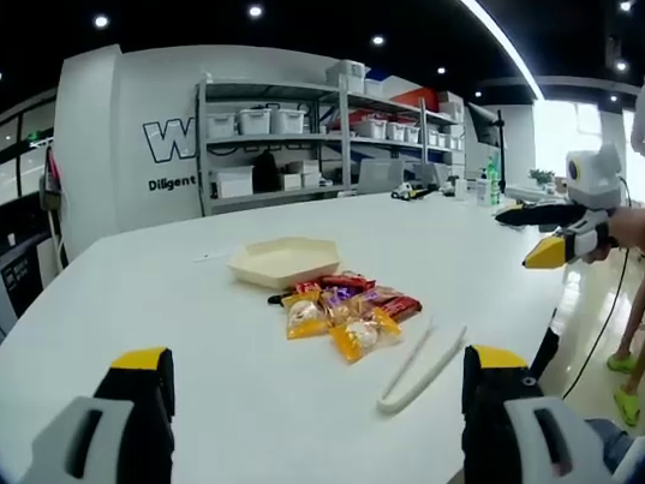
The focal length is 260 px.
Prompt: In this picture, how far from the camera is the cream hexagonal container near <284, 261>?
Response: Measured from the camera, the cream hexagonal container near <284, 261> is 0.495 m away.

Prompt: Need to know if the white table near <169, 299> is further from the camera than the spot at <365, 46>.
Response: No

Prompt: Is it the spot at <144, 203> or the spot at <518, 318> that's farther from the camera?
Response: For the spot at <144, 203> versus the spot at <518, 318>, the deeper object is the spot at <144, 203>.

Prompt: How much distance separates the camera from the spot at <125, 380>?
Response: The depth of the spot at <125, 380> is 0.059 m.

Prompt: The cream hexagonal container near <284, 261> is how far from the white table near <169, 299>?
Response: The white table near <169, 299> and the cream hexagonal container near <284, 261> are 0.231 m apart.

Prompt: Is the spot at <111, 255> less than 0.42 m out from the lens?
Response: No

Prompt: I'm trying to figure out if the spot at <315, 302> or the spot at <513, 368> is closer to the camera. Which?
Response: Of the spot at <513, 368> and the spot at <315, 302>, the one nearer the lens is the spot at <513, 368>.

